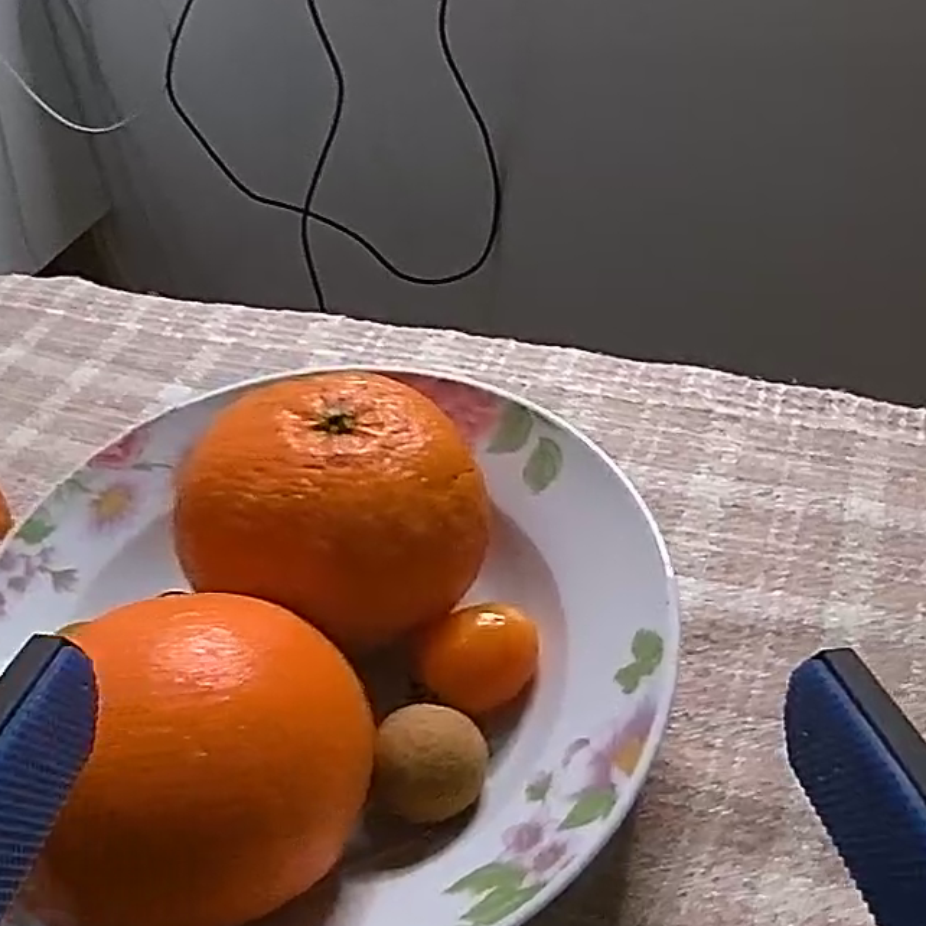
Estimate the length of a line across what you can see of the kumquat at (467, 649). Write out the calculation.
Physical size ≈ 2.7 cm
Endpoints: (426, 633), (536, 678)
Size in pixels = √((536 - 426)² + (678 - 633)²) = 119 px
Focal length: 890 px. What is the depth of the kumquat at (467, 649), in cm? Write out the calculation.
Distance = focal length × physical size / size in pixels = 890 × 2.7 / 119 = 20.2 cm
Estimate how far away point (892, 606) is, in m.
0.207
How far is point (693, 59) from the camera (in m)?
0.488
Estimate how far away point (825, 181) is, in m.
0.502
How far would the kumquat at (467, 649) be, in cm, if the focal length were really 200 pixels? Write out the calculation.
Distance = focal length × physical size / size in pixels = 200 × 2.7 / 119 = 4.5 cm
